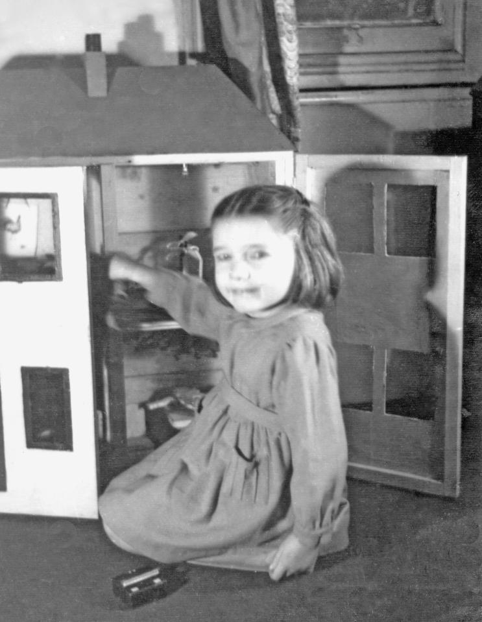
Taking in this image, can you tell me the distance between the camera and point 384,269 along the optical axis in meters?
1.67

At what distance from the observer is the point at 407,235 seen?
1.71m

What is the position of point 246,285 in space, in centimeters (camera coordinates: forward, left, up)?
(125, -1, 5)

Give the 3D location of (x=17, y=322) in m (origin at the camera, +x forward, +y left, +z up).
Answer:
(1.48, 0.46, -0.02)

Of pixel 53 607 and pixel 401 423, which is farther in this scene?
pixel 401 423

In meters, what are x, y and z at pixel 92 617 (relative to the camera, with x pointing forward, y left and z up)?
(1.22, 0.25, -0.52)

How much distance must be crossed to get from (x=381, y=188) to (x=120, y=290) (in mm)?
631

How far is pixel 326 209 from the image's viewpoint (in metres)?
1.74

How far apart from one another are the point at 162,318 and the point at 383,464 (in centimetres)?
65

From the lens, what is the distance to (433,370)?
168cm

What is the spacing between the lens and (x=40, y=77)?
1619 millimetres

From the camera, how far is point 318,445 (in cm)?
125

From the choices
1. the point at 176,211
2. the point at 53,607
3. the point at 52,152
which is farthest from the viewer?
the point at 176,211

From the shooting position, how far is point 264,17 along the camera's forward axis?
1.59m

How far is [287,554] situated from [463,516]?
49 cm

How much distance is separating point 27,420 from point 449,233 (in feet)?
3.24

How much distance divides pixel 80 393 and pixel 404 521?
743mm

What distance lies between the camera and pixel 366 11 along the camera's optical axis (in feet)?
5.70

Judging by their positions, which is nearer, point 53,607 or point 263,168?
point 53,607

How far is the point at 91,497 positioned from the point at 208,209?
0.75 meters

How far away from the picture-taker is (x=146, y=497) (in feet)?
4.53

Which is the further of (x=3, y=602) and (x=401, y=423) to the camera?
(x=401, y=423)

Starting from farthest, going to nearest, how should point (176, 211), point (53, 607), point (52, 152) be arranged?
1. point (176, 211)
2. point (52, 152)
3. point (53, 607)
